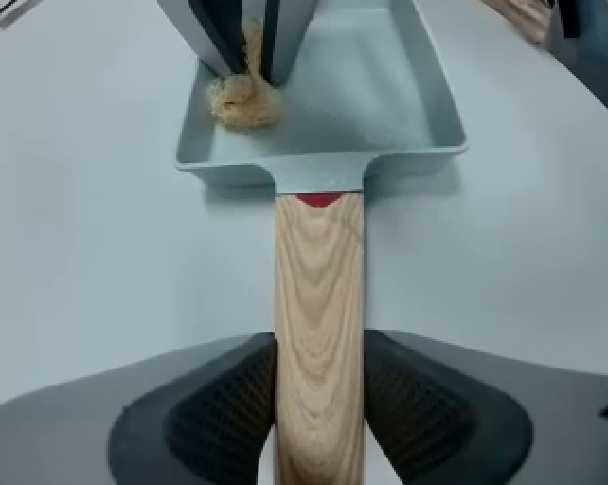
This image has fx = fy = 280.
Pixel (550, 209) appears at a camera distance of 15.2cm.
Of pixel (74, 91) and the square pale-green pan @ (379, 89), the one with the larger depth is pixel (74, 91).
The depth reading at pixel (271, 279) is 15.8cm.
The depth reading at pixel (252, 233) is 16.7cm.
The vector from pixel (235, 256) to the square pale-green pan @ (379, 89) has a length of 15.6cm.
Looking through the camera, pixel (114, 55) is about 24.3cm away.
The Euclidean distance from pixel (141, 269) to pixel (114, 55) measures 25.7cm.
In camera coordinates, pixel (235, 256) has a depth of 16.4cm.
